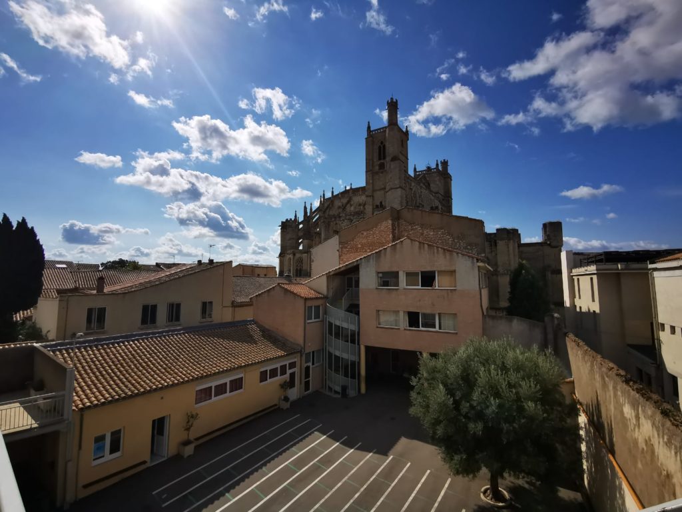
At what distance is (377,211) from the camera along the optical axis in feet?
175

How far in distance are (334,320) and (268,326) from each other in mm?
4490

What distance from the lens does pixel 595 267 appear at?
19516mm

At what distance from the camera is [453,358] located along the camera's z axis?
1152 centimetres

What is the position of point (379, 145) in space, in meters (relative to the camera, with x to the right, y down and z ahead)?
(6.58, -18.61, 55.62)

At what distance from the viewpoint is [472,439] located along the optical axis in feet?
33.0

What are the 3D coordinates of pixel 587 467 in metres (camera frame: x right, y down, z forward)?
(8.70, 7.45, 11.65)

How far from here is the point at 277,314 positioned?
70.1ft

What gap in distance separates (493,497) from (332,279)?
14.5m

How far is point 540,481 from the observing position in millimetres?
10016

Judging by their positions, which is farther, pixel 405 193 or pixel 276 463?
pixel 405 193

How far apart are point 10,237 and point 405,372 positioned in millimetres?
30088

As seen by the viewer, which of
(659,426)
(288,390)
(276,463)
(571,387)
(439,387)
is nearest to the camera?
(659,426)

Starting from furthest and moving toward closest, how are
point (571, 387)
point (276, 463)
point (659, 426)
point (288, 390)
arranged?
point (288, 390) > point (571, 387) > point (276, 463) > point (659, 426)

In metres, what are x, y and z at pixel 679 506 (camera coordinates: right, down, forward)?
(2.34, 1.73, 2.28)

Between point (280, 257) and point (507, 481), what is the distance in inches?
2107

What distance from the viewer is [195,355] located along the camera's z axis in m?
15.9

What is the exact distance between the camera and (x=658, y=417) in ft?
21.4

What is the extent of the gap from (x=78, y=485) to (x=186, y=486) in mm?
3335

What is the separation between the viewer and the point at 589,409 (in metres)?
11.7

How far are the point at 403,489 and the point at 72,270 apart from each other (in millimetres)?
38010

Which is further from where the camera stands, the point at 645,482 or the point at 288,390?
the point at 288,390
